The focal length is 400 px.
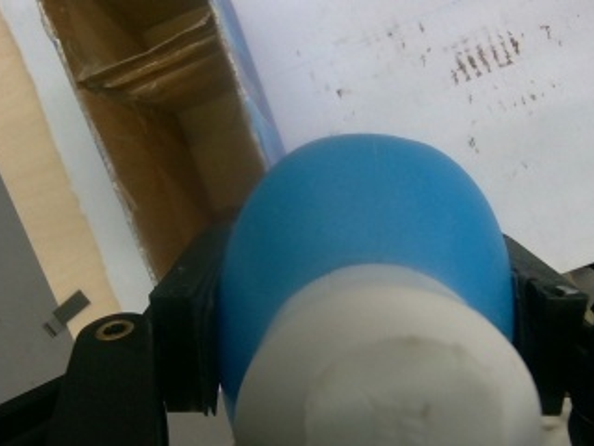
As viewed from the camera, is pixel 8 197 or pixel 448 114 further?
pixel 8 197

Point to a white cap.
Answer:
[388, 363]

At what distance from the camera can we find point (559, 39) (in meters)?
0.39

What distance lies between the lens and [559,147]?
403 mm

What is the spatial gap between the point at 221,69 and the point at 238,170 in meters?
0.11

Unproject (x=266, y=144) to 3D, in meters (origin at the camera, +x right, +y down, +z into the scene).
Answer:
(-0.021, -0.055, 0.284)

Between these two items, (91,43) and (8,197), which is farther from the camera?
(8,197)

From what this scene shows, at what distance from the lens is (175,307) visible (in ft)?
0.24

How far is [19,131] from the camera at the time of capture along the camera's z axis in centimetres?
45.9

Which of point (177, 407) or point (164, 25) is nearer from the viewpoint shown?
point (177, 407)

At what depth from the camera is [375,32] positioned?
40.3cm

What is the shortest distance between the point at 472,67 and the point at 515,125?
0.07 meters

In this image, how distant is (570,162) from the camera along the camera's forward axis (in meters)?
0.40

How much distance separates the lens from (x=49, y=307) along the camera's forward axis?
46.29 inches

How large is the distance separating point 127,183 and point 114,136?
35 millimetres

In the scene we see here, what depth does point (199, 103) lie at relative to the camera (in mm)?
407

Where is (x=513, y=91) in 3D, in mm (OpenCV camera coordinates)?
(219, -133, 400)

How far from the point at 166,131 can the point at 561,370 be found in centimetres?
36.2

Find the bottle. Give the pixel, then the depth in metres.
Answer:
[361, 223], 0.073 metres
